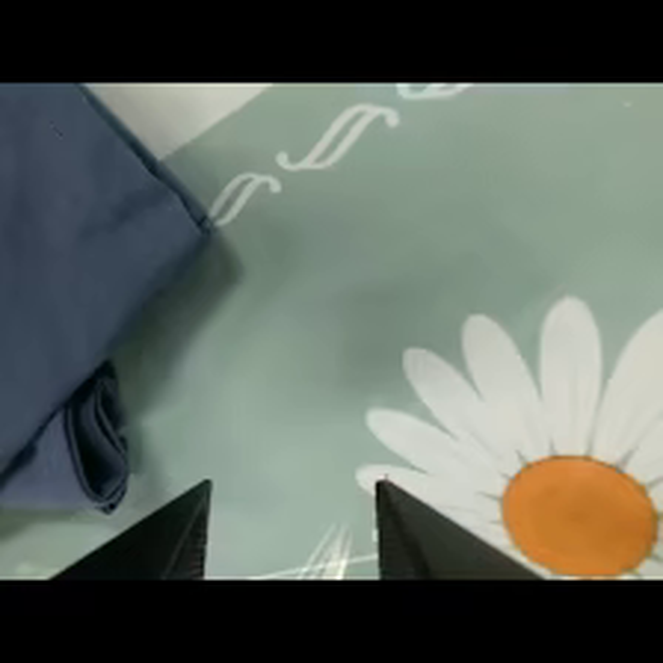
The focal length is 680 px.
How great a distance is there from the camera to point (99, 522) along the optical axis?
0.940 feet

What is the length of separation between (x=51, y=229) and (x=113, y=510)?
114 mm

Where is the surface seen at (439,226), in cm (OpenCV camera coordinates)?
(4.0, -3.7, 17.7)

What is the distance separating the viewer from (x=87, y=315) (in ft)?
0.78

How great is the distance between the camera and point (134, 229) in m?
0.22

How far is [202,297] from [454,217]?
0.08 m

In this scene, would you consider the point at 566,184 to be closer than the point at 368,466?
Yes

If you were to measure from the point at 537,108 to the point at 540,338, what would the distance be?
0.06 metres

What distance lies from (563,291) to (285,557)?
13.7 cm

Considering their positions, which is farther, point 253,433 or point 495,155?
point 253,433

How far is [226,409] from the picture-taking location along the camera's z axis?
232 millimetres

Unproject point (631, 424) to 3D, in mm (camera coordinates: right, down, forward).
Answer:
(90, 15, 178)

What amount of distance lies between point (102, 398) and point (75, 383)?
0.036 feet

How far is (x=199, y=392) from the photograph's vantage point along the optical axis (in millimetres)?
234

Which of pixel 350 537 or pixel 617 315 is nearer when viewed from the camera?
pixel 617 315

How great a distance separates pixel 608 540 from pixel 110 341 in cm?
17.0

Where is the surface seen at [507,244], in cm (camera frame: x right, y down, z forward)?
(5.6, -3.1, 17.2)

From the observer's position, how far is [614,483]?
18.6 cm

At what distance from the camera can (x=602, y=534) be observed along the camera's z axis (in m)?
0.19

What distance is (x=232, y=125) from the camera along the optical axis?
0.630 feet

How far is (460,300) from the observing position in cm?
18.3
